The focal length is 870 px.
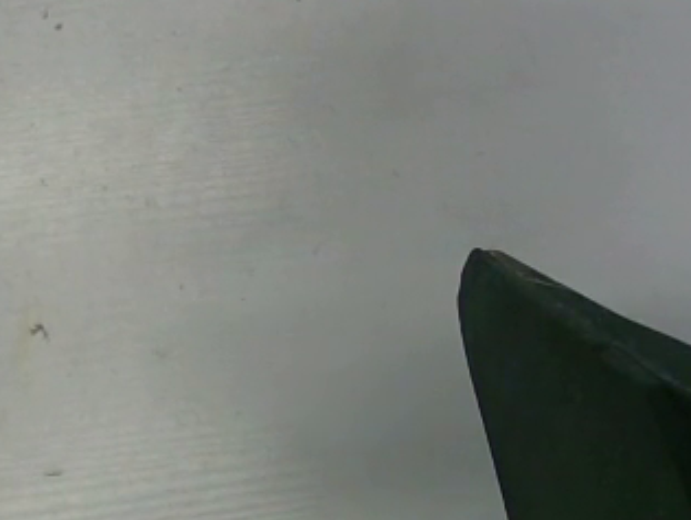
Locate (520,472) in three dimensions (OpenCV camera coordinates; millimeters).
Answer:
(24, 29, 128)

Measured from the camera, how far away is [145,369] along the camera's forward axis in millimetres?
300

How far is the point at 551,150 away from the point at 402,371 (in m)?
0.09

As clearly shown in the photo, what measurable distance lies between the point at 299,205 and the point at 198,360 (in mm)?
64

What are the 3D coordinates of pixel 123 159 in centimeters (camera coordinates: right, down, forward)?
(-7.9, -3.6, 29.9)

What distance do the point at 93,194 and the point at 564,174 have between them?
0.537 ft

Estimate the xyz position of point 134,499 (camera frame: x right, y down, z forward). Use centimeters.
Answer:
(-7.3, 8.2, 30.1)

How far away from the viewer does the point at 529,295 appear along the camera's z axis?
0.12 meters

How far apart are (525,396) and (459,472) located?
0.19 meters

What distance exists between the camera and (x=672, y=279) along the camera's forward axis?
0.31 metres

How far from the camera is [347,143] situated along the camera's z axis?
0.993 ft

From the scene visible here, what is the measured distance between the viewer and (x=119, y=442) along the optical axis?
30.0cm

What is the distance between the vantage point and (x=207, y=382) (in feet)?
0.99

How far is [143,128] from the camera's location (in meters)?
0.30

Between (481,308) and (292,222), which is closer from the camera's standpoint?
(481,308)

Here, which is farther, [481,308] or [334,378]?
[334,378]

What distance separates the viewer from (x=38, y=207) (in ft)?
0.98

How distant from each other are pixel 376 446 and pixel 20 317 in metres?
0.13

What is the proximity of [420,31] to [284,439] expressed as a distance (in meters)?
0.15

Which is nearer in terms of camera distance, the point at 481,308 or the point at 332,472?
the point at 481,308

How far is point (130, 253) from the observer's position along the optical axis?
29.9cm
